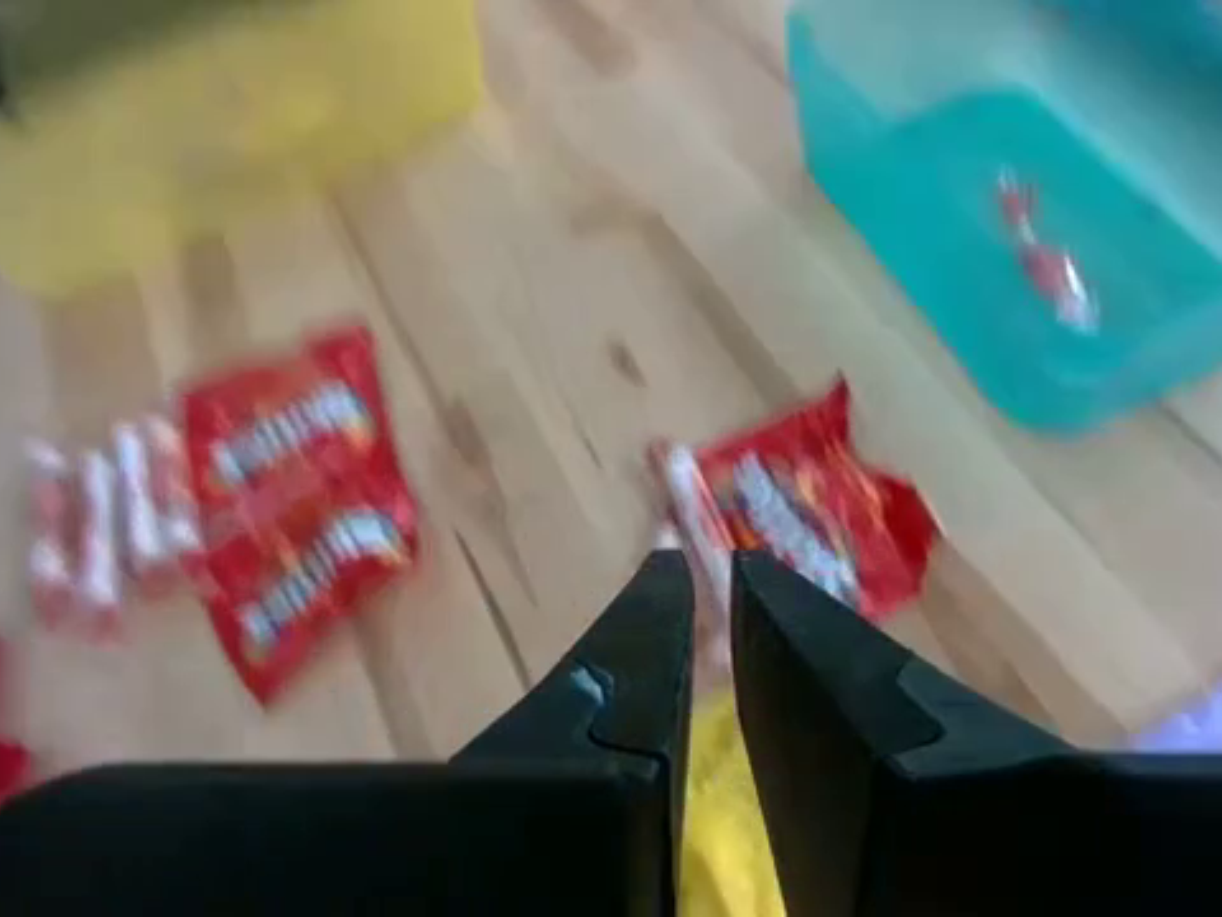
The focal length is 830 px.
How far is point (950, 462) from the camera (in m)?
0.28
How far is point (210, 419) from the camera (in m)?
0.33
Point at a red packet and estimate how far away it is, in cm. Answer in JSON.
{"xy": [813, 508], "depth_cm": 26.2}
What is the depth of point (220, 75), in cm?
33.5
